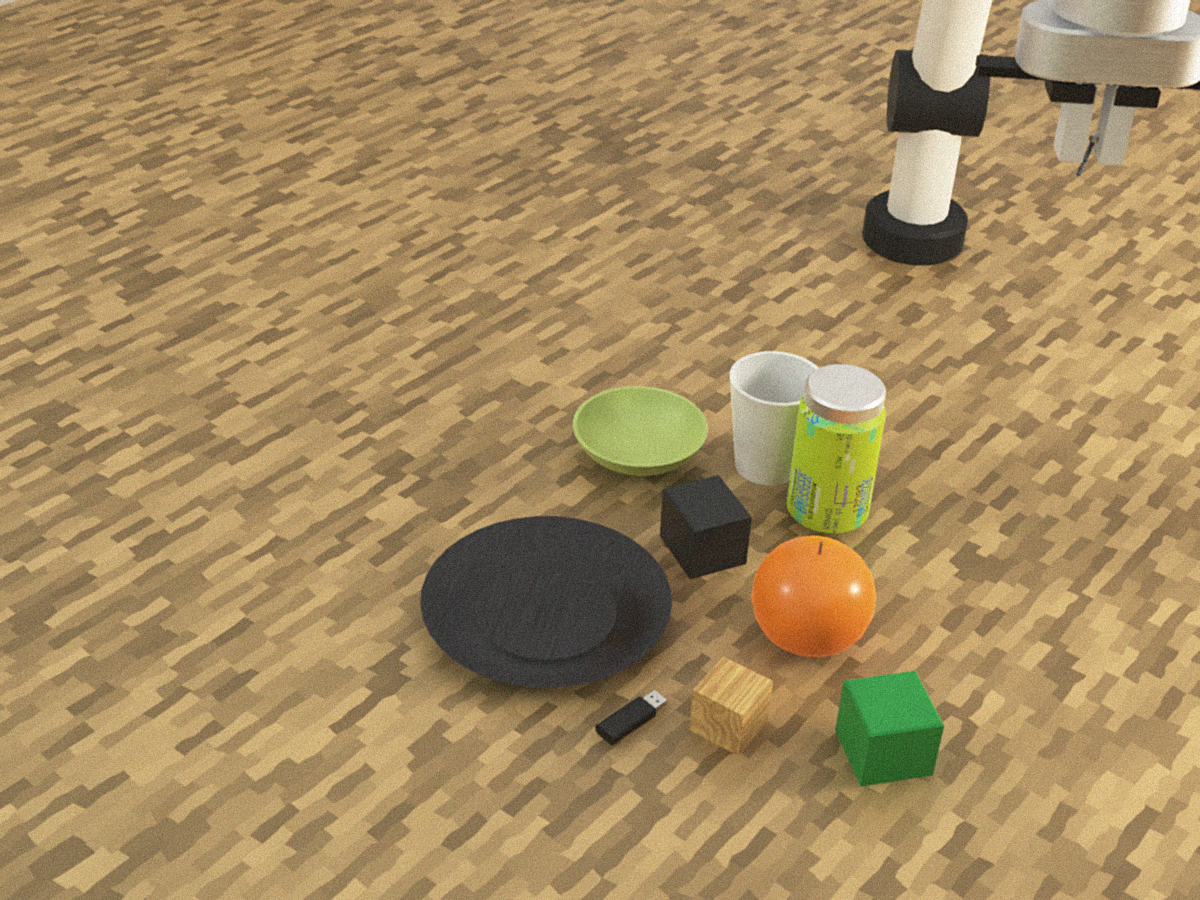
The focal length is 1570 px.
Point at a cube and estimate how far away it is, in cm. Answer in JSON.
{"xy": [730, 705], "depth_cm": 97.5}
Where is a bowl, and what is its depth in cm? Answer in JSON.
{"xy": [640, 430], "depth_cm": 125.6}
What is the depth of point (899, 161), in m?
1.457
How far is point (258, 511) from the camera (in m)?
1.169
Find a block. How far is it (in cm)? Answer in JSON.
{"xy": [705, 526], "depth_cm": 109.7}
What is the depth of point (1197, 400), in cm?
131.9
